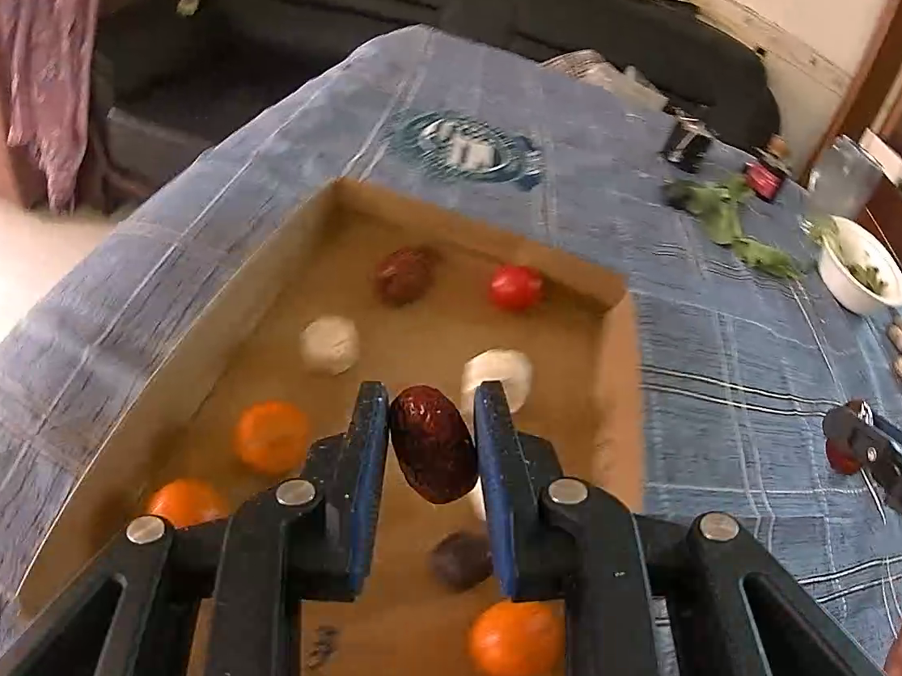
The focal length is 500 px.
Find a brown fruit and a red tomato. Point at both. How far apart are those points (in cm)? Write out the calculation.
Brown fruit: at (404, 276), depth ~ 28.5 cm
Red tomato: at (514, 287), depth ~ 29.8 cm
Difference across the image ~ 6.5 cm
Depth difference = 29.8 - 28.5 = 1.3 cm
Distance = sqrt(difference across the image**2 + depth difference**2) = sqrt(6.5**2 + 1.3**2) = 6.6 cm
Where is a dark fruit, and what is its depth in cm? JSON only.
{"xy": [461, 560], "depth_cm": 16.9}
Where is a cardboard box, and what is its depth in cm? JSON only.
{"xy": [616, 370], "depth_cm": 26.9}
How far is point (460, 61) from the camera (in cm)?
62.6
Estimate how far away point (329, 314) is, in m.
0.273
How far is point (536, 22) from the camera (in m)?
1.237
